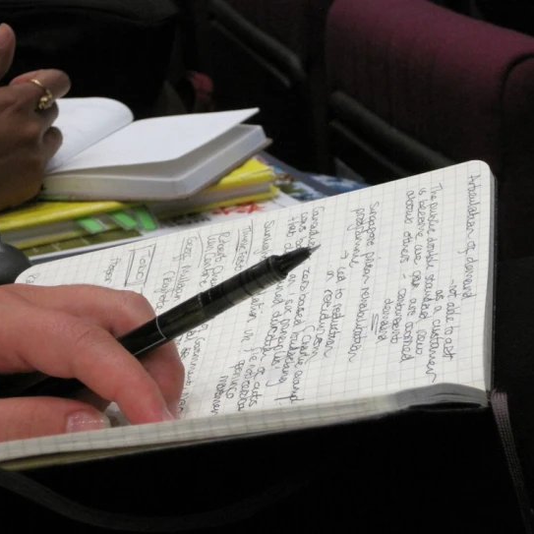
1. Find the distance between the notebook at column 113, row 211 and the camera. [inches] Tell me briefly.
The notebook at column 113, row 211 has a depth from the camera of 30.4 in.
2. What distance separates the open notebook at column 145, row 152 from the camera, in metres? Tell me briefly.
Looking through the camera, the open notebook at column 145, row 152 is about 0.781 m away.
